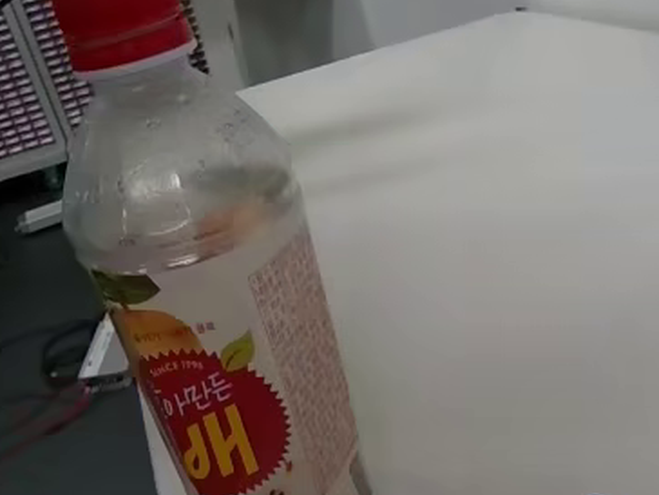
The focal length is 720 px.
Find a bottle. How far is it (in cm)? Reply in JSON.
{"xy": [198, 236], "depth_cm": 17.7}
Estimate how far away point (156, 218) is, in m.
0.17
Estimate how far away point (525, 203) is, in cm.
47.3
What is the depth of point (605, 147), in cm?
52.2
